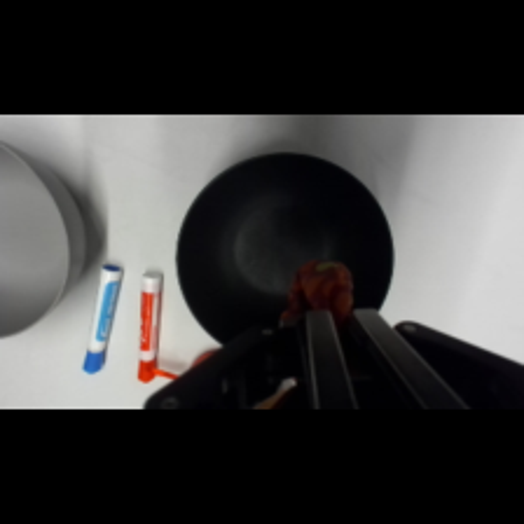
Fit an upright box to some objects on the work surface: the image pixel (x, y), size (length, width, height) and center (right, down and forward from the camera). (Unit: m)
- blue marker: [111, 277], [0.124, 0.020, 0.018], [-0.165, 0.061, 0.297] m
- red marker: [153, 284], [0.121, 0.020, 0.017], [-0.116, 0.070, 0.299] m
- black bowl: [244, 239], [0.173, 0.147, 0.060], [0.016, -0.015, 0.259] m

